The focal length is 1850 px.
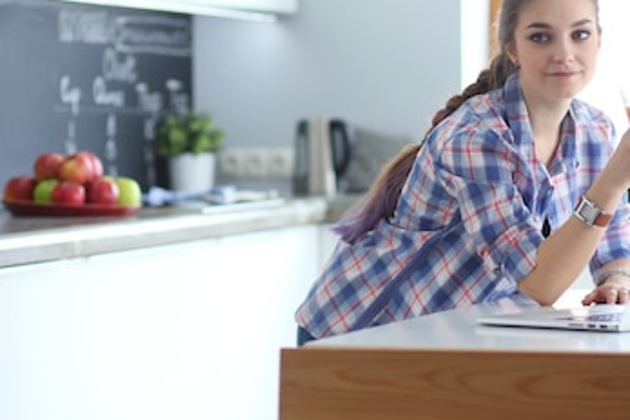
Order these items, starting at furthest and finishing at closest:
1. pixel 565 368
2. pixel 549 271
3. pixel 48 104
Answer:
pixel 48 104
pixel 549 271
pixel 565 368

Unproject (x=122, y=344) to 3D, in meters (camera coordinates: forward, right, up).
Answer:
(3.86, -0.40, -0.28)

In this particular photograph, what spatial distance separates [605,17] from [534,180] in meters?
2.20

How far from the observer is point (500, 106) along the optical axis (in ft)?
9.81

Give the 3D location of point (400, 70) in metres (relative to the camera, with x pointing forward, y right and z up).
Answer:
(5.10, 0.23, 0.38)

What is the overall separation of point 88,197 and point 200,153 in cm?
90

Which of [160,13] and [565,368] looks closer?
[565,368]

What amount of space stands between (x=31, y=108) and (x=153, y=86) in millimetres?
633

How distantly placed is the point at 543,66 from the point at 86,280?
1.20 meters

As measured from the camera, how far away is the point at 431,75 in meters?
5.06

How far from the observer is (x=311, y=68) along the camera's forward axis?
5.22 metres

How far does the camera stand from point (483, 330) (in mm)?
2485

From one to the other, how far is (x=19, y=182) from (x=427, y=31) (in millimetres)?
1367

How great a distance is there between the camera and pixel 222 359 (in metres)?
4.28

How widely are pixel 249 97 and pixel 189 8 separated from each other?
1.91 ft

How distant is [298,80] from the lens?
17.2 feet

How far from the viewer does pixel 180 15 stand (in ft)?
17.3

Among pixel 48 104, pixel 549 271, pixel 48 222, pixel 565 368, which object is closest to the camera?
pixel 565 368

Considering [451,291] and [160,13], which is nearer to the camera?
[451,291]

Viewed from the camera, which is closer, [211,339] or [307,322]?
[307,322]

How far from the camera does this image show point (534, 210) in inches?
116

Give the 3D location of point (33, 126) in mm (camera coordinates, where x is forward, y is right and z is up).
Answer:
(4557, -692, 205)

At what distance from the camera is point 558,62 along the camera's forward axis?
2908mm
